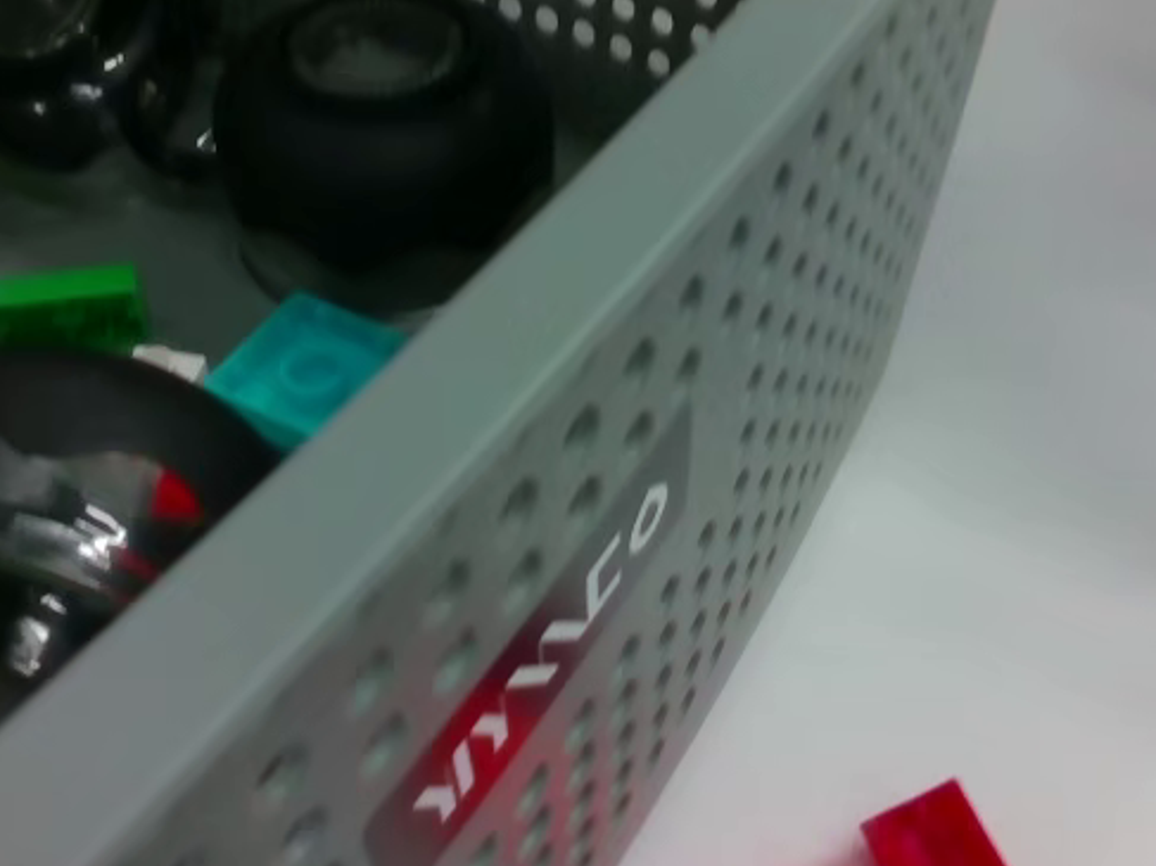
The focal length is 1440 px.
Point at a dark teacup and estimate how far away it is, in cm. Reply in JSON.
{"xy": [378, 126], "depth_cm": 29.1}
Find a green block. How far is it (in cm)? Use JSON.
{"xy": [65, 302], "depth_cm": 30.6}
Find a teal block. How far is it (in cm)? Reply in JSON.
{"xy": [300, 373], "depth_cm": 29.4}
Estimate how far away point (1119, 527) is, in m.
0.28
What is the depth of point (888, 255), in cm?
22.8
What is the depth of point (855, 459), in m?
0.29
